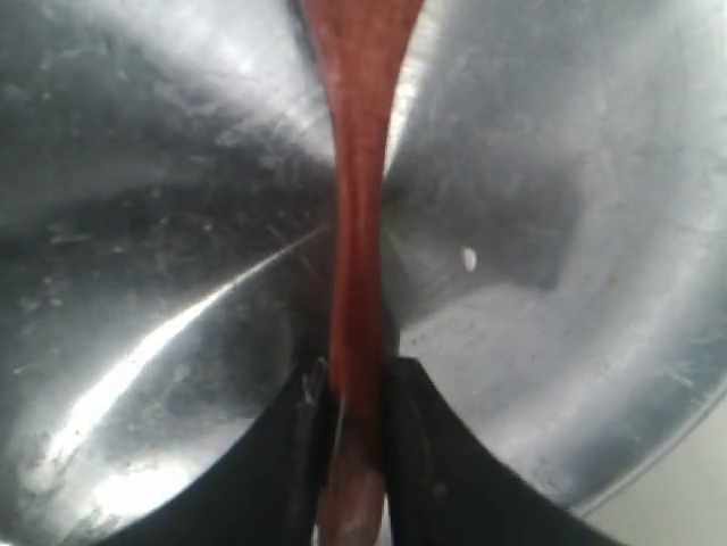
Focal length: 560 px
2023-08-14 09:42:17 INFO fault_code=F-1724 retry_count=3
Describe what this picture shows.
A reddish-brown, wooden-looking utensil is held between dark gripper fingers over a shiny, round metal bowl or pan.
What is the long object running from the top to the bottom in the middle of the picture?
It is a reddish-brown utensil that looks like a wooden spoon or spatula.
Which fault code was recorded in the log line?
F-1724
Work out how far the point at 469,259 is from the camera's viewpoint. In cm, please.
12.3
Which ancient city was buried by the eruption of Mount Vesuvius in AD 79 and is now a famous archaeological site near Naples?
The city was Pompeii.
